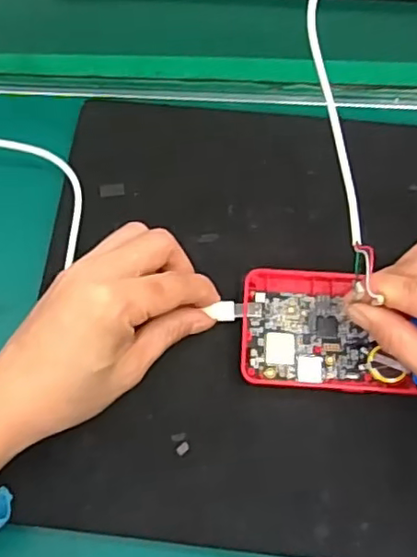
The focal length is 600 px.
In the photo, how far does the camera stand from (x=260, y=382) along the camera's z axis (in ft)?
1.04

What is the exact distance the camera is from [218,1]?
1.331 feet

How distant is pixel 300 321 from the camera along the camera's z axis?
1.073 feet

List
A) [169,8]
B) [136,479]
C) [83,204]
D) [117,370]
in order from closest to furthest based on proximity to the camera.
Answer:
[117,370] < [136,479] < [83,204] < [169,8]

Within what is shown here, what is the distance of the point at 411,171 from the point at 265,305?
4.93 inches

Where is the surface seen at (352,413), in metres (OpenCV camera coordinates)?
(0.074, 0.070, 0.315)

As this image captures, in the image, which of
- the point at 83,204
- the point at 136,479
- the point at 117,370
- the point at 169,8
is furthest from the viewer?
the point at 169,8

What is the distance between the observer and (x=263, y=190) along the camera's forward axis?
1.183 ft

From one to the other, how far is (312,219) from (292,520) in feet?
0.53

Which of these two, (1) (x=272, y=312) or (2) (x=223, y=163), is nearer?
(1) (x=272, y=312)

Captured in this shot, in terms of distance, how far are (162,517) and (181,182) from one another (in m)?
0.19

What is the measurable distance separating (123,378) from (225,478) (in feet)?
0.25

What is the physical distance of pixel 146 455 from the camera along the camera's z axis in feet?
1.04

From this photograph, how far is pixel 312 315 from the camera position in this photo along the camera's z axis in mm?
328

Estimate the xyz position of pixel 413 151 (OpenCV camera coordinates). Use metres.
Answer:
(0.125, -0.077, 0.366)

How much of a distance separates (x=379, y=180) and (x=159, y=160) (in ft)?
0.44

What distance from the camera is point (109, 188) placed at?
0.36 m

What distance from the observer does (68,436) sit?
0.32 meters

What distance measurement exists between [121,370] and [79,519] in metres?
0.08

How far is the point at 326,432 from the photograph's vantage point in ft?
1.03

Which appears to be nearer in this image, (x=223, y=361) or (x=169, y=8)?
(x=223, y=361)

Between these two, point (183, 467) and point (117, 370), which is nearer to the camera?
point (117, 370)

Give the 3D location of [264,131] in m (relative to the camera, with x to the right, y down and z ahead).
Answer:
(0.035, -0.092, 0.372)
